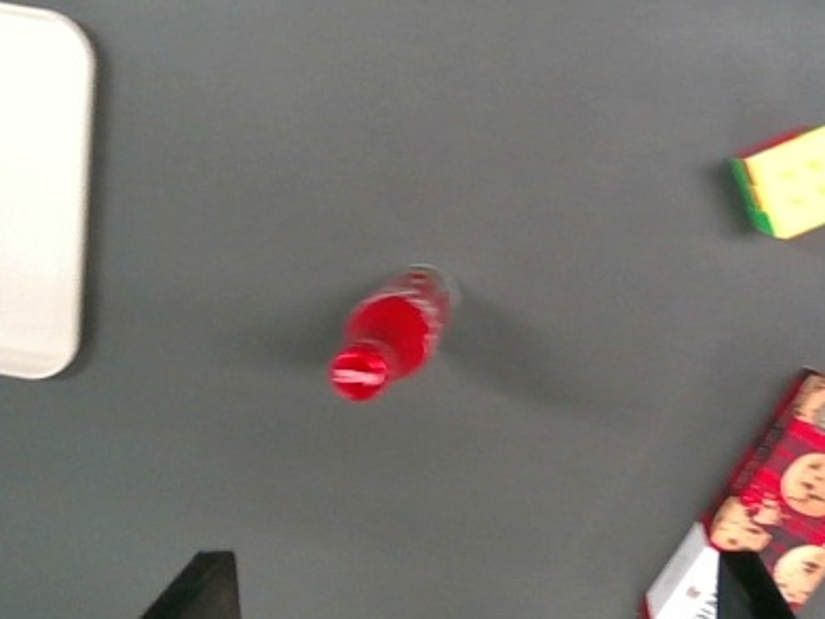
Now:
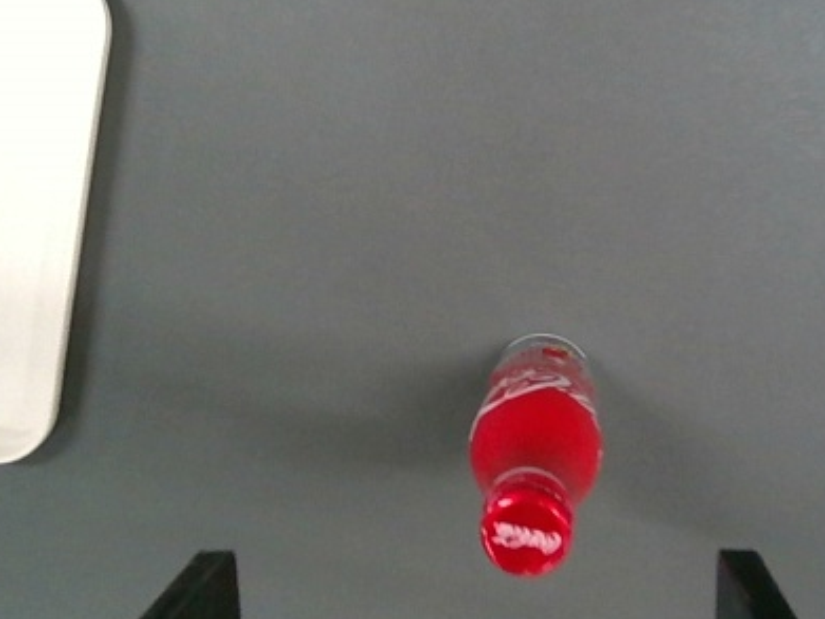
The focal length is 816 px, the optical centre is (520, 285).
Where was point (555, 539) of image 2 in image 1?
[377, 378]
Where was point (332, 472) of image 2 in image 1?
[277, 371]
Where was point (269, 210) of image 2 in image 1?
[217, 186]
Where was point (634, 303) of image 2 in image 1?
[481, 238]
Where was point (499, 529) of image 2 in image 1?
[337, 373]
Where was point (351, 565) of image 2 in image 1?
[296, 437]
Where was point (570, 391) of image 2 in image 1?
[412, 297]
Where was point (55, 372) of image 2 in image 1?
[75, 311]
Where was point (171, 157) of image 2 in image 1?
[144, 152]
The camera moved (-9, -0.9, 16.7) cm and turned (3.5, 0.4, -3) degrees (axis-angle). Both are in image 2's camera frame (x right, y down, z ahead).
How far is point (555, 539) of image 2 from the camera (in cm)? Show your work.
Match in image 1: (377, 378)
Lens distortion: small
Without the rotation = (377, 378) rotated by (-3.5, -0.4, 3) degrees = (364, 421)
Parallax in x = 364 - 555 = -191 px
Pixels from centre = 364 - 520 = -156 px
Depth = (focal length · move right - pixels from centre · move ahead) / parallax = (816 · (-9) - (-156) · 16.7) / (-191) = (-7344 - (-2605.2)) / (-191) = -4738.8 / (-191) = 24.8 cm
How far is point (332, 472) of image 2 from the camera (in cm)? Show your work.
Match in image 1: (277, 371)
Lens distortion: small
Without the rotation = (277, 371) rotated by (-3.5, -0.4, 3) degrees = (263, 409)
Parallax in x = 263 - 332 = -69 px
Pixels from centre = 263 - 520 = -257 px
Depth = (focal length · move right - pixels from centre · move ahead) / parallax = (816 · (-9) - (-257) · 16.7) / (-69) = (-7344 - (-4291.9)) / (-69) = -3052.1 / (-69) = 44.2 cm
